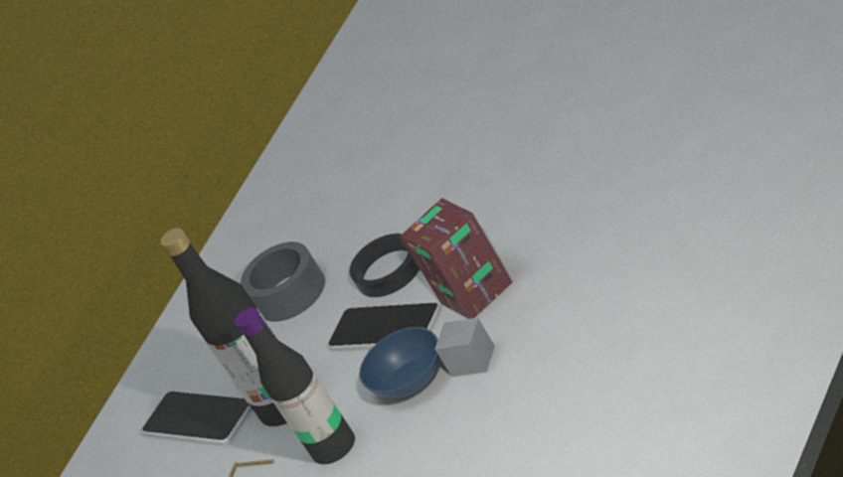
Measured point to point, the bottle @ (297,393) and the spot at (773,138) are 0.68 m apart.
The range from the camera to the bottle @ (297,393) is 3.00 m.
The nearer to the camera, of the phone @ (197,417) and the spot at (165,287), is the phone @ (197,417).
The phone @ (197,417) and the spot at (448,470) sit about 0.42 m from each other.
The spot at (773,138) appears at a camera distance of 3.15 m.
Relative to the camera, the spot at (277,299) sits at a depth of 3.30 m.
